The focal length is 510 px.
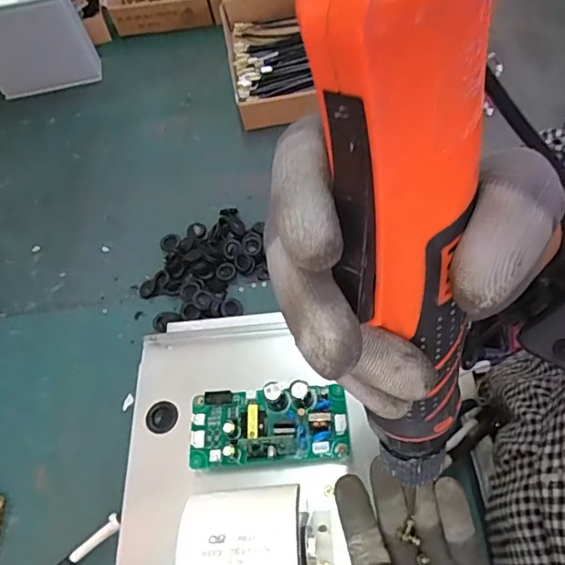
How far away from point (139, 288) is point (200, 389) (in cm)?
26.9

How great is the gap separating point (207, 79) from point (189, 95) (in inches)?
1.72

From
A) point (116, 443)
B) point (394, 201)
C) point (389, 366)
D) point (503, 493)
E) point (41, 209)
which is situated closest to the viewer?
point (394, 201)

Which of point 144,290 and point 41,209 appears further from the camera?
point 41,209

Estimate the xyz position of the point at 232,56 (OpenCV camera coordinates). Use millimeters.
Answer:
(-81, -369, 834)

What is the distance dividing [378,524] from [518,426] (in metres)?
0.191

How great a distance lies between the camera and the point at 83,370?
0.624 meters

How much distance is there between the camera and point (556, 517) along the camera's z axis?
0.949 ft

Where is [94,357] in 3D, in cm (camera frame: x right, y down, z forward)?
(-22.2, 8.8, 63.0)

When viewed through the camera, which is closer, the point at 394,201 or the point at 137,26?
the point at 394,201

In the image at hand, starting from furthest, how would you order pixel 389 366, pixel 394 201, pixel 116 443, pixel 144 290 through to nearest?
pixel 144 290 > pixel 116 443 > pixel 389 366 > pixel 394 201

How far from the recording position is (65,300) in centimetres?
67.2

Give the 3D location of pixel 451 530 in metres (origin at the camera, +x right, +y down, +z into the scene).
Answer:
(0.096, 0.140, 0.285)

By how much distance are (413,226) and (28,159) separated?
0.806 meters

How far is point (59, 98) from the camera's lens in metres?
0.868

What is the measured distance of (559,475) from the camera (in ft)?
0.971

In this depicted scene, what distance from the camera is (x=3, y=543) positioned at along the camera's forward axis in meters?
0.546

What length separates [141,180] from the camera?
75.0 cm

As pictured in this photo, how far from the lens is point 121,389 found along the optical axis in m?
0.603

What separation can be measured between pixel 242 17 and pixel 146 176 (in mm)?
367

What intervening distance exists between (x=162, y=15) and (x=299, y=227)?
2.957 feet

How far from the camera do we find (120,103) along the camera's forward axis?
2.730 feet

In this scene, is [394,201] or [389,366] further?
[389,366]
